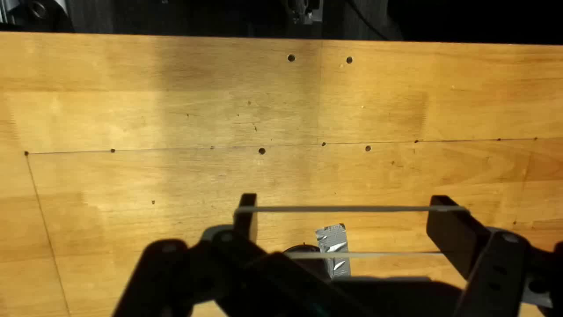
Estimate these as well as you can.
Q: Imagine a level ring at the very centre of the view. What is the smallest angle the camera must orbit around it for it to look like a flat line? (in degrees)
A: 71
